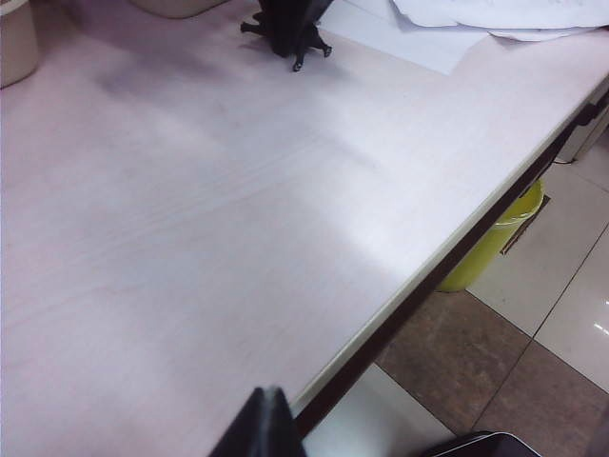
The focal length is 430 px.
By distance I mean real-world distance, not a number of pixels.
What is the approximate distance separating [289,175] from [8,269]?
5.36 inches

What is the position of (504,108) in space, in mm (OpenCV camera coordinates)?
(123, -78, 279)

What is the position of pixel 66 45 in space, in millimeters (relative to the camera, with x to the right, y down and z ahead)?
(-166, -125, 293)

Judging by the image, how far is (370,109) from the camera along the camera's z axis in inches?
10.67

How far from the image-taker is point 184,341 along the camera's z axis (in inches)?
6.86

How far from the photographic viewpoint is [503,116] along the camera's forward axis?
0.899 feet

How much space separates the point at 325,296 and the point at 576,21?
32.6 centimetres

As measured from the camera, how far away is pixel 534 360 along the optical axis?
3.060 ft

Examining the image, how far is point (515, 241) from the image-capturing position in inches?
44.17

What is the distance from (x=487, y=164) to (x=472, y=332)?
0.806 metres

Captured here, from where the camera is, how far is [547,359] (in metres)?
0.934

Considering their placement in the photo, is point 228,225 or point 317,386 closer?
point 317,386

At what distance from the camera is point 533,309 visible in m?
1.005

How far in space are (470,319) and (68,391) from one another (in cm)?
94.8

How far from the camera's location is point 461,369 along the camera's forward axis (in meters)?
0.912

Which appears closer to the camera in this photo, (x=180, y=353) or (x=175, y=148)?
(x=180, y=353)

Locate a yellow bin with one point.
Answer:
[495, 239]

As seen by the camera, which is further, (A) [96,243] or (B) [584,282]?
(B) [584,282]
